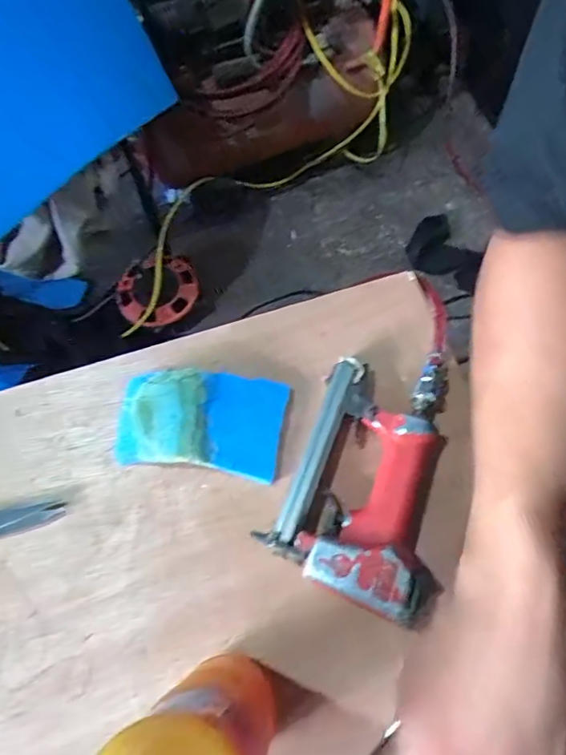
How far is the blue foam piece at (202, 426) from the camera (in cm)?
49.4
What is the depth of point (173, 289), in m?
1.27
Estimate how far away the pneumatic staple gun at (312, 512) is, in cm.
46.0
